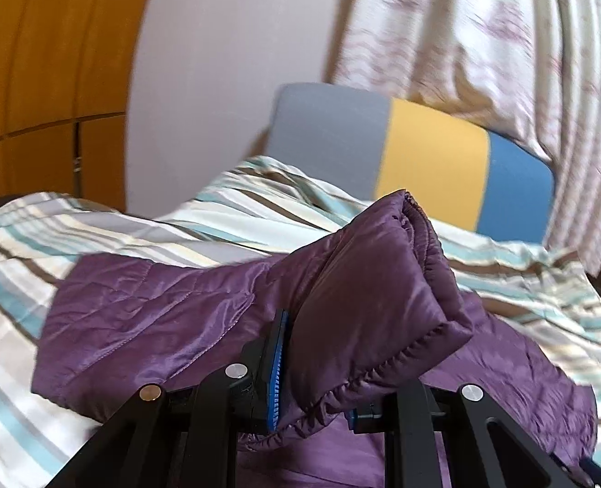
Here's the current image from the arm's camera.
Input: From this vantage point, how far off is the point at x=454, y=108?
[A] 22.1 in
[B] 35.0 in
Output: [B] 35.0 in
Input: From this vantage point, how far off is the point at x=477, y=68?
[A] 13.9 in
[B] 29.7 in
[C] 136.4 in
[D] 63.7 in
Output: [B] 29.7 in
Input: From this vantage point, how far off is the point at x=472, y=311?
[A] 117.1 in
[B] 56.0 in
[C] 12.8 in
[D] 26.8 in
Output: [C] 12.8 in
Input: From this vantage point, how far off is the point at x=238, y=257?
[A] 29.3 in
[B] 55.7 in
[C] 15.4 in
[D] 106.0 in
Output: [C] 15.4 in
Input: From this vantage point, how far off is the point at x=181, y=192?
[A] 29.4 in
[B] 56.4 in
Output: [B] 56.4 in
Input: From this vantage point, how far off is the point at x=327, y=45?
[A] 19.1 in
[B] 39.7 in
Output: [B] 39.7 in
